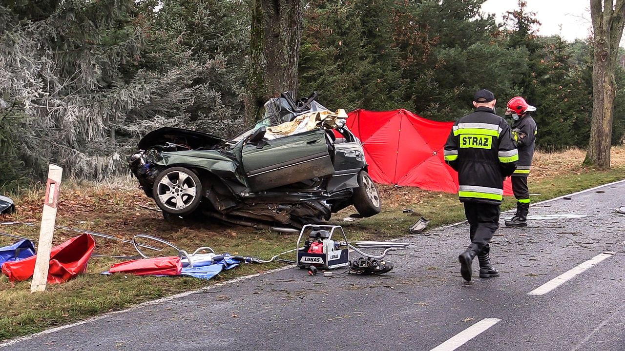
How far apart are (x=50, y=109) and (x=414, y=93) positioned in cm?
1960

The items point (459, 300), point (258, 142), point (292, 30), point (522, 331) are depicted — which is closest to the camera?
point (522, 331)

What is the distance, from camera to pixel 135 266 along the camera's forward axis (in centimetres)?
674

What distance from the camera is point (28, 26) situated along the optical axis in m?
19.4

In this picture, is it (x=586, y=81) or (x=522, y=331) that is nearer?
(x=522, y=331)

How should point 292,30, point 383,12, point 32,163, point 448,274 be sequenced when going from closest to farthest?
point 448,274
point 292,30
point 32,163
point 383,12

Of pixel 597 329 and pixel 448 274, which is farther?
pixel 448 274

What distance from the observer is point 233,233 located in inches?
367

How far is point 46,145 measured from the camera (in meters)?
19.8

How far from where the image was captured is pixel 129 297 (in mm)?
5781

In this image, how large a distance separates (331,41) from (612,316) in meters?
25.5

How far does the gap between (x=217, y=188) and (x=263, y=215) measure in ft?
2.57

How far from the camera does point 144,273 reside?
6668 millimetres

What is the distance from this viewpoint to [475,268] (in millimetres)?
7180

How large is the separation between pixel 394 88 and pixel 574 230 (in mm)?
23612

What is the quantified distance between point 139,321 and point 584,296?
3845 millimetres

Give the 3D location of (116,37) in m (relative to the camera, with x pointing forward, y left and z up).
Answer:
(21.55, 6.59, 4.63)

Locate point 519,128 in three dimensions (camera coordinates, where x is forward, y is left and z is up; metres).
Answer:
(10.85, -3.51, 0.79)

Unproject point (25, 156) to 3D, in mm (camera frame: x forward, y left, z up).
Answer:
(18500, 8275, 556)

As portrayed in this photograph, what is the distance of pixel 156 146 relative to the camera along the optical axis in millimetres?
9578

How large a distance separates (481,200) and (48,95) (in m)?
17.2

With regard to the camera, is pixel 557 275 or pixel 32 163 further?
pixel 32 163

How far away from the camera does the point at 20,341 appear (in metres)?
4.61
